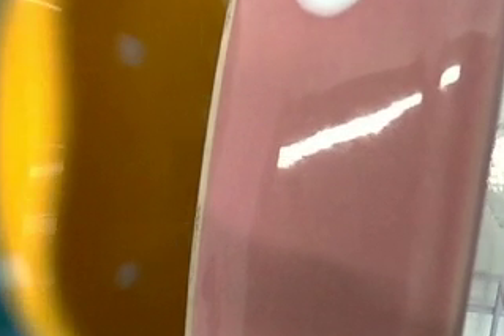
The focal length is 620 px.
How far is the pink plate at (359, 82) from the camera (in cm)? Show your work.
Actual size ≈ 2.9 cm
Edges: (201, 206), (473, 250)
Size in the image = sqrt((473 - 201)^2 + (250 - 206)^2) = 276 px
Depth = focal length * actual size / size in the image = 620 * 2.9 / 276 = 6.5 cm
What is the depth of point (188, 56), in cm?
12.1
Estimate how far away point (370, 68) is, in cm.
6.1
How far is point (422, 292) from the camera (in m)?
0.061
